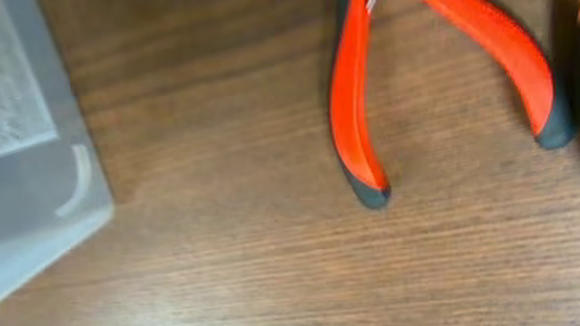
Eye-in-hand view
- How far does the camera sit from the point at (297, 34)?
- about 184 mm
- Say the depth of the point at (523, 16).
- about 160 mm
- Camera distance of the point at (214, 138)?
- about 207 mm
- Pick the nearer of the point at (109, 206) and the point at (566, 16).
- the point at (566, 16)
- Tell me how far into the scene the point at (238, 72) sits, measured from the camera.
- about 195 mm
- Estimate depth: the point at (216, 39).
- about 195 mm
